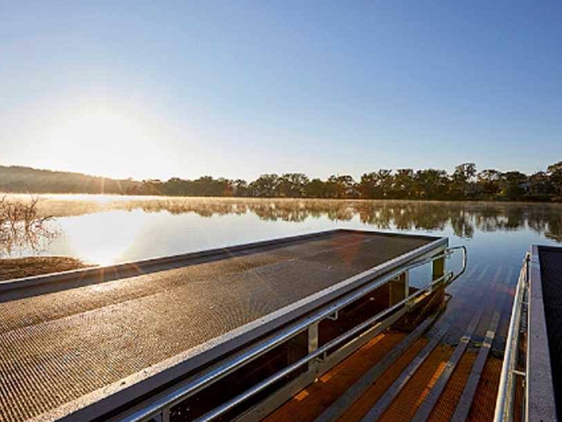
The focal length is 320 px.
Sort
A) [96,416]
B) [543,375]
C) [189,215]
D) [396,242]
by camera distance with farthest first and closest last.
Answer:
[189,215] > [396,242] > [543,375] > [96,416]

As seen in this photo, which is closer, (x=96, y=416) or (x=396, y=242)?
(x=96, y=416)

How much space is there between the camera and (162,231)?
13621 millimetres

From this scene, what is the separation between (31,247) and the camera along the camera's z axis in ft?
30.8

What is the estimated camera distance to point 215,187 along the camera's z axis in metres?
63.4

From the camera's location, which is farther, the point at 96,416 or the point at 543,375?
the point at 543,375

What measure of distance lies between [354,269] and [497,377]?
4.60 feet

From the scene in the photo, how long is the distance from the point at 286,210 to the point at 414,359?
82.7 feet

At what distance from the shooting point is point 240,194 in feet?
214

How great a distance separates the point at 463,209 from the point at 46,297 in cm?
3274

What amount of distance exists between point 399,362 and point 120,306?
2.32 meters

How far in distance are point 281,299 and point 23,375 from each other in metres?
1.47

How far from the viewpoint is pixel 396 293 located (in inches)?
151

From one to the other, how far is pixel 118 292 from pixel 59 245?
9.32 m

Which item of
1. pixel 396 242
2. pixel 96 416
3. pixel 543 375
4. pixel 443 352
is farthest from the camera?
pixel 396 242

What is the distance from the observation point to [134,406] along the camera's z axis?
1178mm

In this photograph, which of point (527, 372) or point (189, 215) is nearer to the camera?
point (527, 372)

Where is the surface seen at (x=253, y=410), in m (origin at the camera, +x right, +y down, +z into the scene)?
(-0.15, 1.09, 1.76)

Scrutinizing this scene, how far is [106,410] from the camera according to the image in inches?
43.1

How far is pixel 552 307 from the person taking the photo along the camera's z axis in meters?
2.12

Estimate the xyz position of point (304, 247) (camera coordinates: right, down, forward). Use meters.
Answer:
(0.35, 0.54, 4.73)

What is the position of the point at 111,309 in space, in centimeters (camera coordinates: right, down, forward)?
(-114, 66, 215)

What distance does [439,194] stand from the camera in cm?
4796
